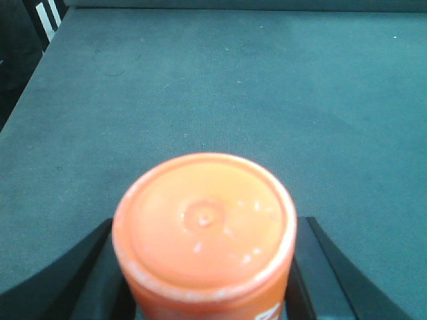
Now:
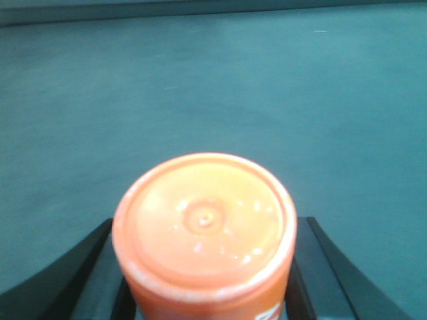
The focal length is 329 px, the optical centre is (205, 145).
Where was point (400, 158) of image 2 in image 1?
out of view
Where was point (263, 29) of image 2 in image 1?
[335, 29]
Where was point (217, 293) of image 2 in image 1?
moved
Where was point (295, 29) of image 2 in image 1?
[370, 33]
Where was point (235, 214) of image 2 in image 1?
moved
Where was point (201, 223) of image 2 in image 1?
moved
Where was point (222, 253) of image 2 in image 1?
moved
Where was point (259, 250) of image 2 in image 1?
moved
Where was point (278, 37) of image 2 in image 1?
[351, 39]
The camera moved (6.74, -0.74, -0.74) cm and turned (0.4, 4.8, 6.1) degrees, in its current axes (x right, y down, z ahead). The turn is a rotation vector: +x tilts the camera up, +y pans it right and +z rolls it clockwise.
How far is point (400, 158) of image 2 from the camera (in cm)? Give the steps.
Same point in image 1: out of view, so can't triangulate
Estimated depth ≈ 55.9 cm
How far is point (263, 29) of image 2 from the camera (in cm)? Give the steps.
Same point in image 1: (335, 29)
Lens distortion: small
Without the rotation = (335, 29) rotated by (-0.4, -4.8, -6.1) degrees = (291, 23)
Shift in x = 291 - 263 = 28 px
Pixels from centre = 291 - 205 = 86 px
Depth = (focal length * move right - pixels from centre * move ahead) / shift = (329 * 6.74 - 86 * (-0.74)) / 28 = (2217.46 - (-63.64)) / 28 = 2281.1 / 28 = 81.5 cm
